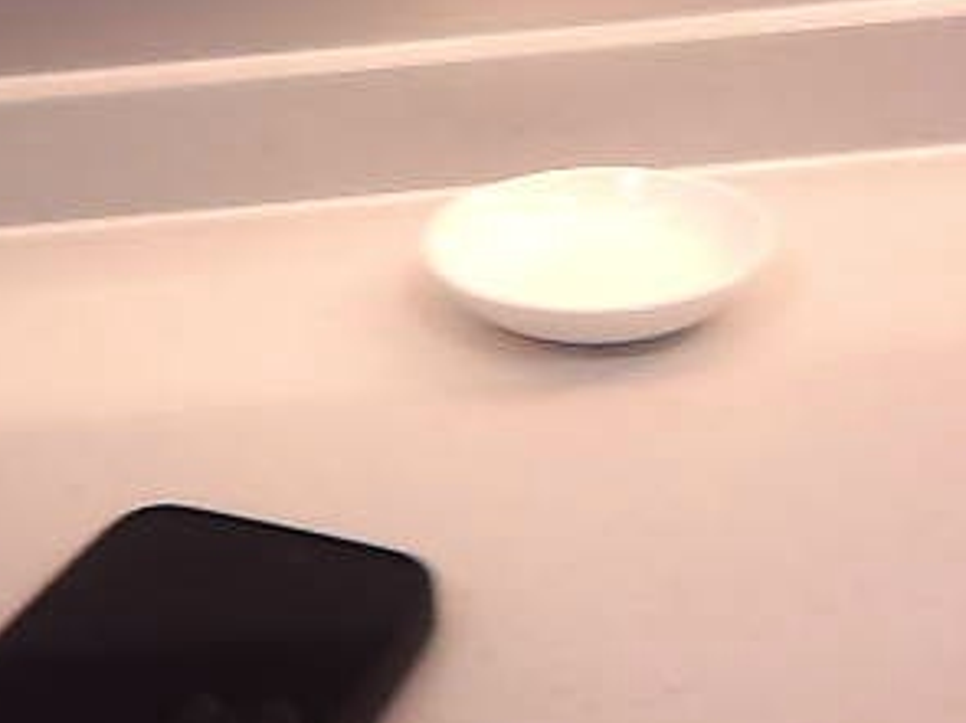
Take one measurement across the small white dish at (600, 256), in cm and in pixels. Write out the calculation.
True size ~ 9.9 cm
Edge pixels: (424, 256), (771, 256)
Apparent size = 771 - 424 = 347 px
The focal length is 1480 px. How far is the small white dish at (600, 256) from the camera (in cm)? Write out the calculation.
Distance from the camera = focal length * true size / apparent size = 1480 * 9.9 / 347 = 42.2 cm
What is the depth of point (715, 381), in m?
0.395
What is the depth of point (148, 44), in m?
0.532
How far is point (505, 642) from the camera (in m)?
0.304
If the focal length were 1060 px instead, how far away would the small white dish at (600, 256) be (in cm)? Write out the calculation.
Distance from the camera = focal length * true size / apparent size = 1060 * 9.9 / 347 = 30.2 cm
